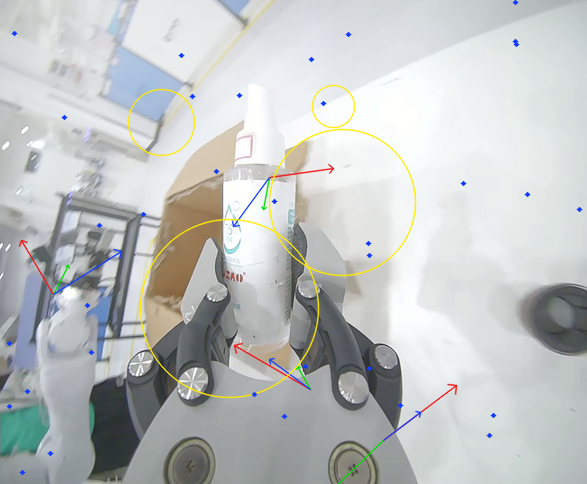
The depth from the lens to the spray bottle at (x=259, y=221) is 0.103m.
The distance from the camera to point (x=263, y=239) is 0.105m.
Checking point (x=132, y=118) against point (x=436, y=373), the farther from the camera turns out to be point (x=132, y=118).
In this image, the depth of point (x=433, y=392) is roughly 0.232m.
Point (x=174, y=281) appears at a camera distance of 0.516m.
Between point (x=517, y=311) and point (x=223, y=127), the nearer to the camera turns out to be point (x=517, y=311).
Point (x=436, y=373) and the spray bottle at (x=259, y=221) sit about 0.277m from each other.
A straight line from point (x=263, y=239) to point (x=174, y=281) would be 0.492m long.
